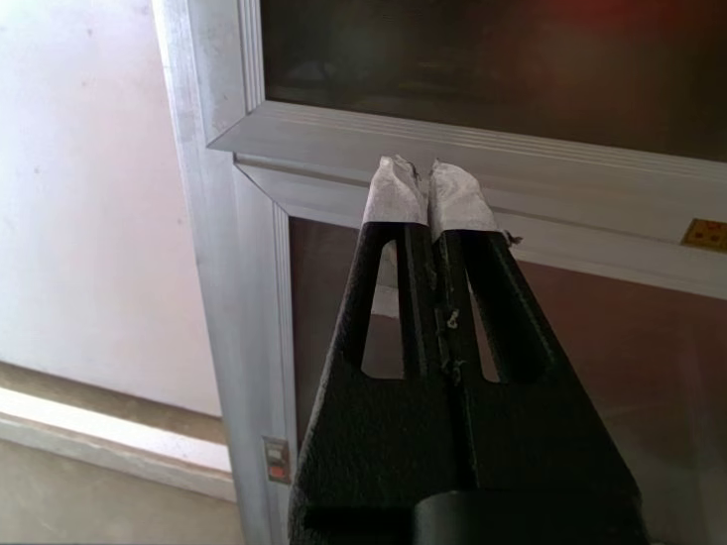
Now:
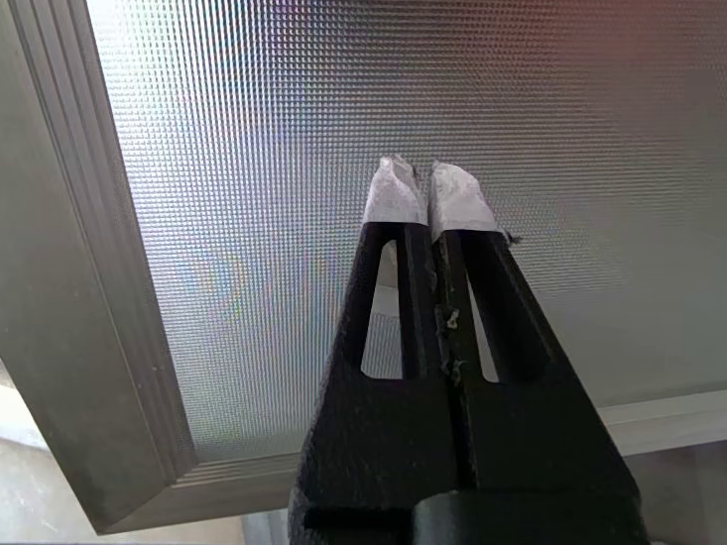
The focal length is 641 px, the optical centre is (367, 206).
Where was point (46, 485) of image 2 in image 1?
[46, 486]
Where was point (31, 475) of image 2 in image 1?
[31, 476]
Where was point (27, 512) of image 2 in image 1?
[26, 513]
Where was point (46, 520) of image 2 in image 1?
[44, 521]
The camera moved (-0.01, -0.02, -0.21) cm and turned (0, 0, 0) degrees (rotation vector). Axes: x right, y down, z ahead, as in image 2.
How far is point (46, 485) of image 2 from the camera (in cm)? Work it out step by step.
Match in image 1: (46, 486)
Lens distortion: small
With the camera's turn undone = (46, 486) rotated by (0, 0, 0) degrees = (46, 486)
Parallax in y = 486 - 485 = 1 px, too small to triangulate
Depth by eye ≈ 111.2 cm
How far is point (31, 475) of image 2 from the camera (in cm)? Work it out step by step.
Match in image 1: (31, 476)
Lens distortion: small
With the camera's turn undone = (31, 476) rotated by (0, 0, 0) degrees = (31, 476)
Parallax in y = 476 - 475 = 1 px, too small to triangulate
Depth by eye ≈ 112.5 cm
